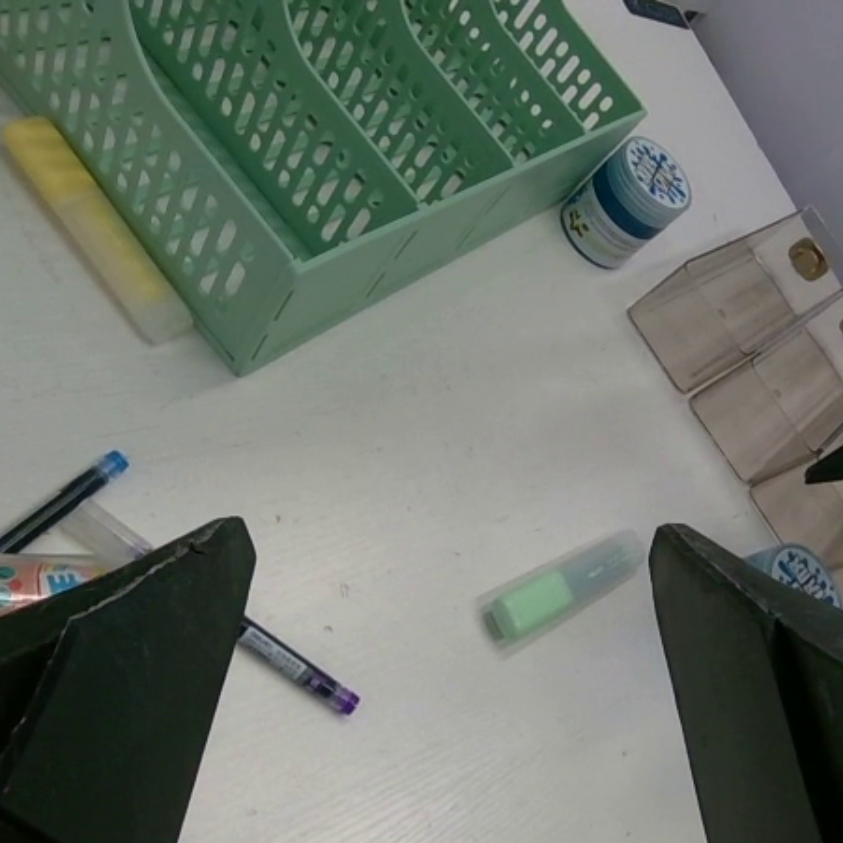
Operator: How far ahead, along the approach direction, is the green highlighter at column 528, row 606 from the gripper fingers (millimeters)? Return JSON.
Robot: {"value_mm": 95}
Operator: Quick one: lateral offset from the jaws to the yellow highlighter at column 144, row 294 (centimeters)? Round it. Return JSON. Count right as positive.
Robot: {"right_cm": -15}
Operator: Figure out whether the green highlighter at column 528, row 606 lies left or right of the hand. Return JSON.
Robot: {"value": "right"}
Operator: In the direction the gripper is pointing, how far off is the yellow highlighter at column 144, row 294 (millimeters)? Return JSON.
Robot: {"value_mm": 189}
